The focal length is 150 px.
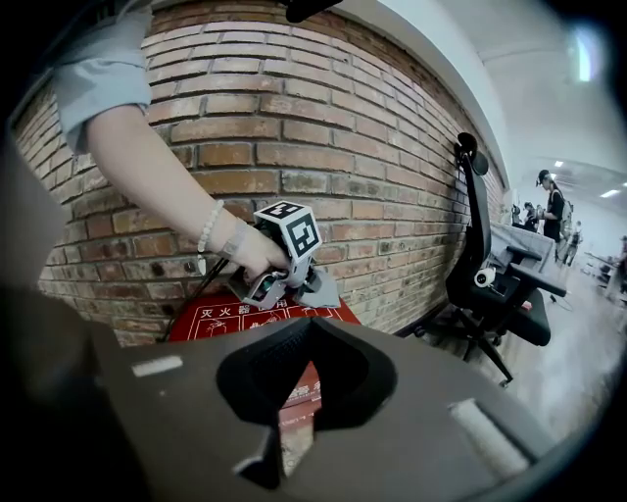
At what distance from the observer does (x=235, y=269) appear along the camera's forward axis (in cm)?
32.2

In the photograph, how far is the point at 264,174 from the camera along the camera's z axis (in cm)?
28.8

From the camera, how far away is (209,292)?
0.310 m

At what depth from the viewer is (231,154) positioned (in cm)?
25.2

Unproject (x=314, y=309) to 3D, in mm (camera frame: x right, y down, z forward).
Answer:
(2, 130, 295)

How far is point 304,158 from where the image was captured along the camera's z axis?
0.307m

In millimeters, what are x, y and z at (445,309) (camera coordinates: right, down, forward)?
(1071, 511, 923)

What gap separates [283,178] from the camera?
0.306 m

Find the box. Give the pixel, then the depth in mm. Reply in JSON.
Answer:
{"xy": [209, 317], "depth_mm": 240}

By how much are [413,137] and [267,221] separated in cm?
58.3

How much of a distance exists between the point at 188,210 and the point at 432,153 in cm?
78.1

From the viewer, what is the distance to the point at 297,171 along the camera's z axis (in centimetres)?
31.1

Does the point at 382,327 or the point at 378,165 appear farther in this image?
the point at 382,327

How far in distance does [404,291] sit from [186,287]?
0.796 m

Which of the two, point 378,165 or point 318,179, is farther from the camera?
point 378,165

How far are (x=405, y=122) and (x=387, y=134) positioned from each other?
123 mm

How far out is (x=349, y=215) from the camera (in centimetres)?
39.0

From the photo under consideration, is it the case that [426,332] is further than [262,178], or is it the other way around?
[426,332]
